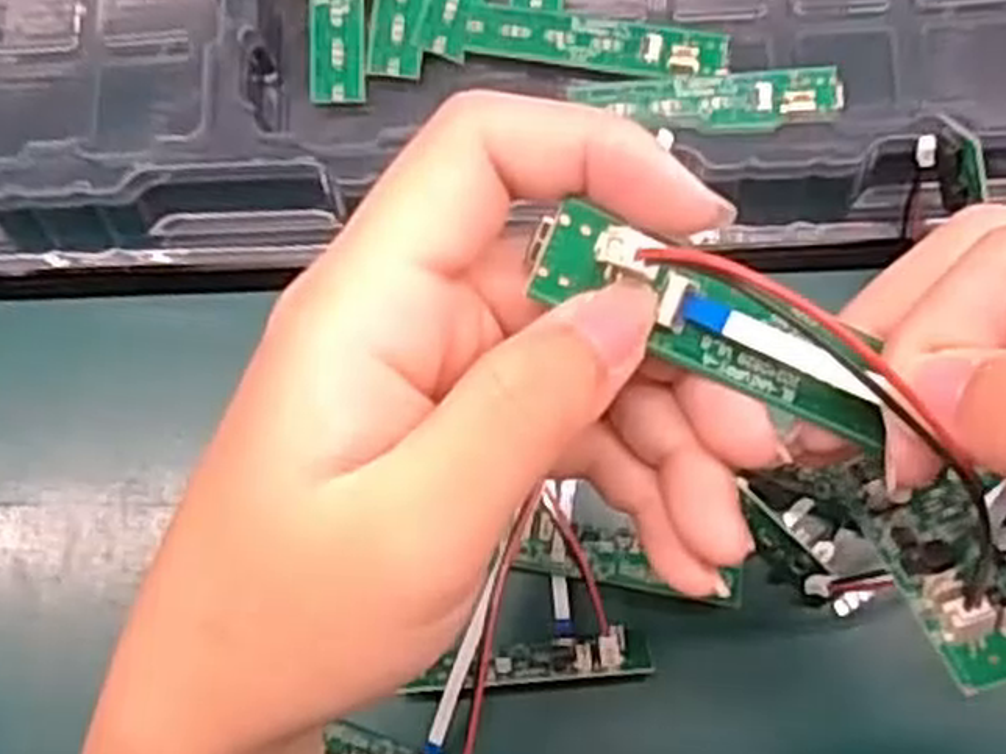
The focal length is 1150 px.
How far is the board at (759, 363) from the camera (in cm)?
18.7
